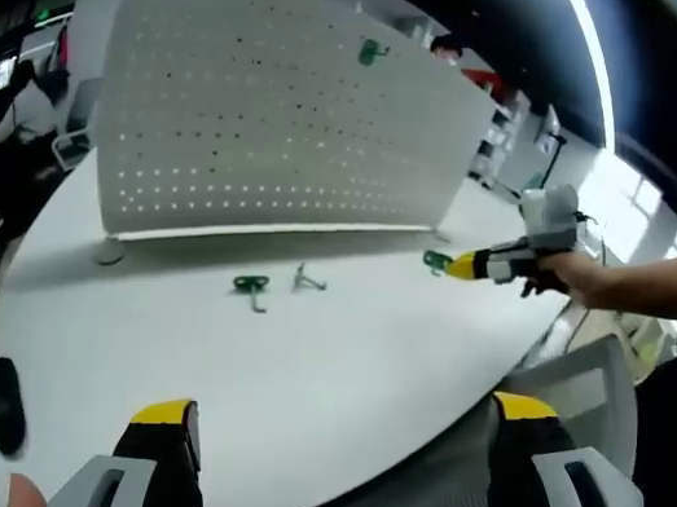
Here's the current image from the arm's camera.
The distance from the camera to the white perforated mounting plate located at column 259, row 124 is 32.8 centimeters.
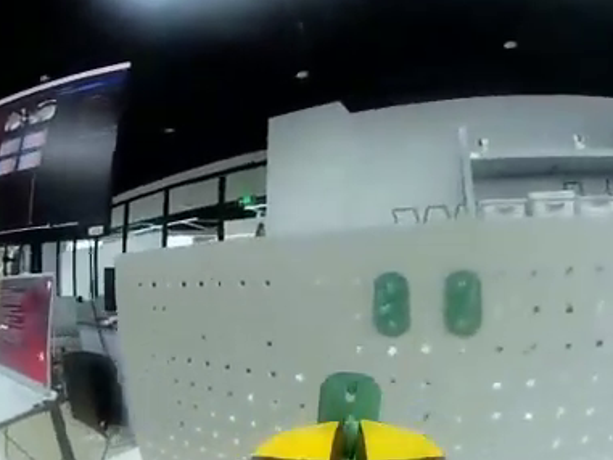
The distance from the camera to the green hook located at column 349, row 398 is 12.1 centimeters.
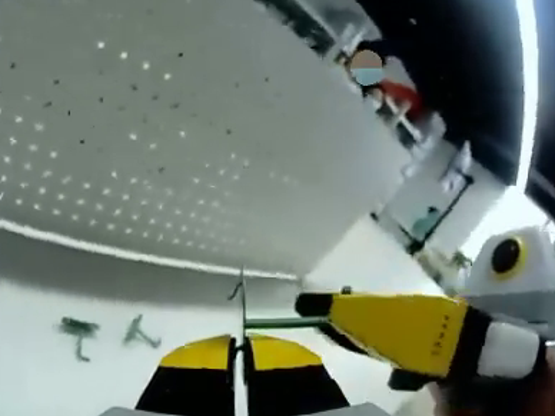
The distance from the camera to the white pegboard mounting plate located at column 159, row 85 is 27.5 centimeters.
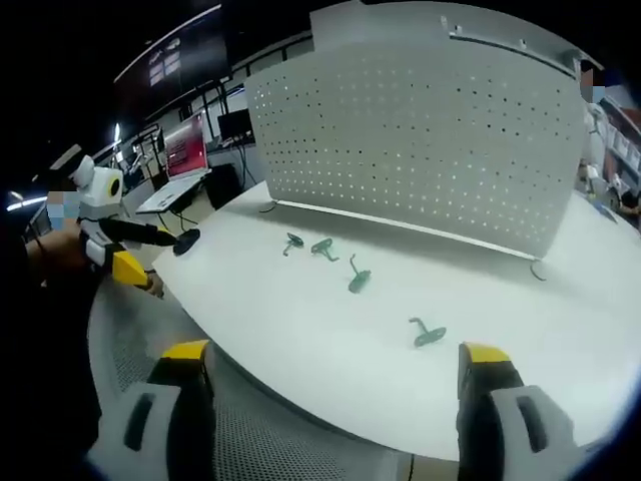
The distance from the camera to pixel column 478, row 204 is 30.9 centimeters.
